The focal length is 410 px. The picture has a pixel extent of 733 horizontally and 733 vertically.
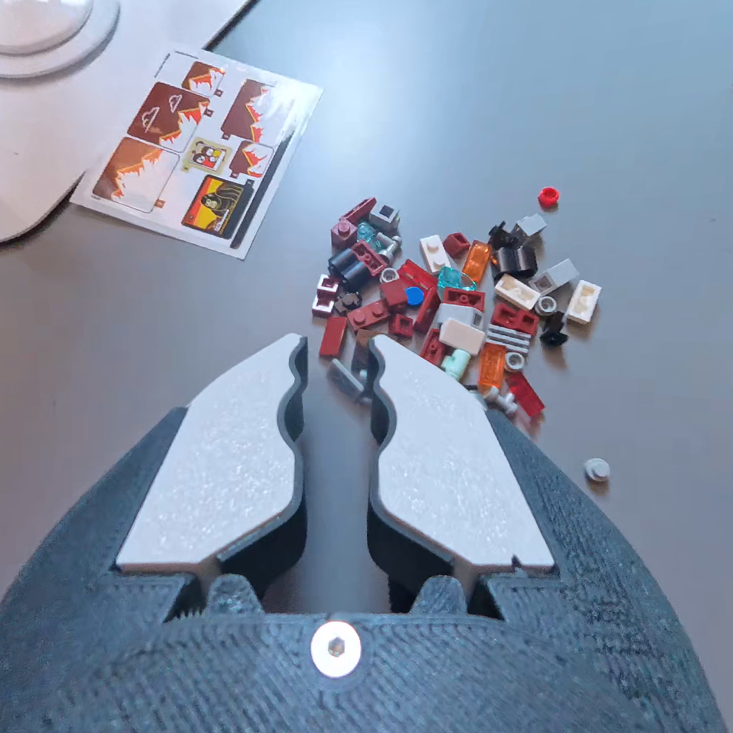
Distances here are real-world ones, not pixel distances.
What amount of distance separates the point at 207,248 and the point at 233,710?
0.166m

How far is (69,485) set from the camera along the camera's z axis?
14.4 cm

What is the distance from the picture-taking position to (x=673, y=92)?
203 millimetres

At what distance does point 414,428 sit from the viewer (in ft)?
0.296

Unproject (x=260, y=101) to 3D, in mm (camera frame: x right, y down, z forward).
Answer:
(-52, -127, 194)

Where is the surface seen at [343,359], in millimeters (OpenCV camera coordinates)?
(-10, -2, 162)

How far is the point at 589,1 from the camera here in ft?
0.714

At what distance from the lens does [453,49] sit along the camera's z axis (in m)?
0.207

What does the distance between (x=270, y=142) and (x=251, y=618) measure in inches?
7.71

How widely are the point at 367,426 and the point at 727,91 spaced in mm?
229

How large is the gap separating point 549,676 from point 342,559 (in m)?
0.103

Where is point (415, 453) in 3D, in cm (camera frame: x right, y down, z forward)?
(1.0, 1.8, 8.4)

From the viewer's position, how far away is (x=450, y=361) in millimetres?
158

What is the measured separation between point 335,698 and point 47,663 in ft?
0.120

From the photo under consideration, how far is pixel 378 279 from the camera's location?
17.2cm

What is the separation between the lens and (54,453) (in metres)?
0.147

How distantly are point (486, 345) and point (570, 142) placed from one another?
0.108 metres

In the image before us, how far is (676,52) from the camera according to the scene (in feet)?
0.688
